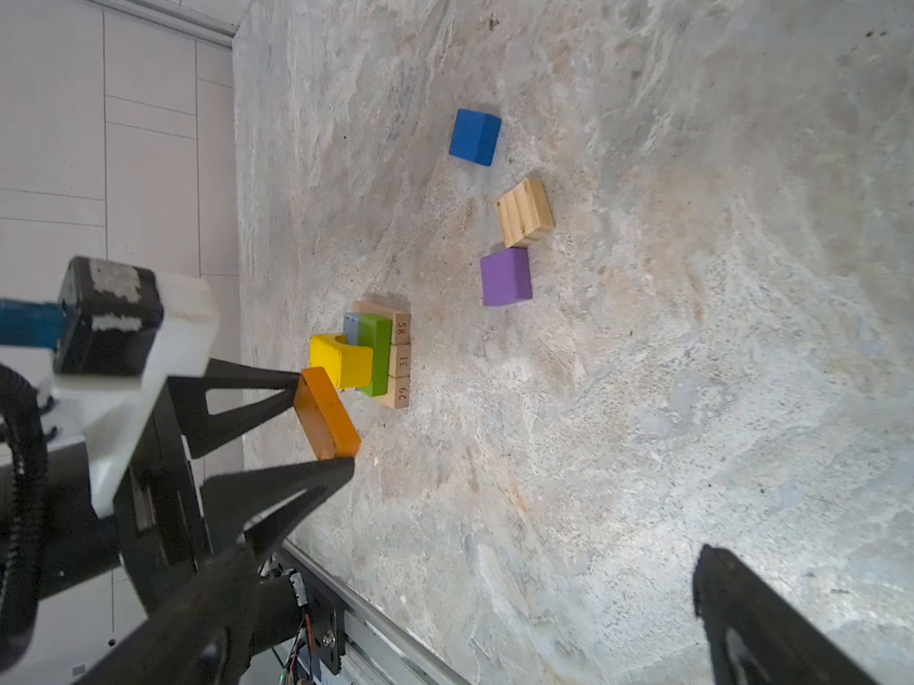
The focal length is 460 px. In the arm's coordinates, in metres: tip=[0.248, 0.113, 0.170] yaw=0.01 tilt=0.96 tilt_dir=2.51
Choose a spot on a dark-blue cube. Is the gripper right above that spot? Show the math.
Dark-blue cube: at (475, 134)
Spot straight below the gripper: (746, 446)
Gap right in the picture: about -0.150 m
Gap up in the picture: about 0.170 m
Picture right, in the arm's axes = (cos(yaw), sin(yaw)) = (cos(0.01), sin(0.01)) = (1.000, 0.010)
Picture up, in the arm's axes = (-sin(yaw), cos(yaw)) = (-0.010, 1.000)
Move = gap right * picture right + gap up * picture up = -0.150 * (1.000, 0.010) + 0.170 * (-0.010, 1.000) = (-0.152, 0.169) m
Goal = tip + move = (0.248, 0.113) + (-0.152, 0.169) = (0.096, 0.282) m
Distance to move = sqrt((-0.152)^2 + 0.169^2) = 0.227 m
Lined up (within 0.02 m)? 0.227 >= 0.02, so no
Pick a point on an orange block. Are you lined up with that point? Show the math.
Orange block: at (327, 425)
Spot straight below the gripper: (746, 446)
Gap right in the picture: about -0.172 m
Gap up in the picture: about 0.001 m
Picture right, in the arm's axes = (cos(yaw), sin(yaw)) = (cos(0.01), sin(0.01)) = (1.000, 0.010)
Picture up, in the arm's axes = (-sin(yaw), cos(yaw)) = (-0.010, 1.000)
Move = gap right * picture right + gap up * picture up = -0.172 * (1.000, 0.010) + 0.001 * (-0.010, 1.000) = (-0.172, -0.001) m
Goal = tip + move = (0.248, 0.113) + (-0.172, -0.001) = (0.076, 0.112) m
Distance to move = sqrt((-0.172)^2 + (-0.001)^2) = 0.172 m
Lined up (within 0.02 m)? 0.172 >= 0.02, so no
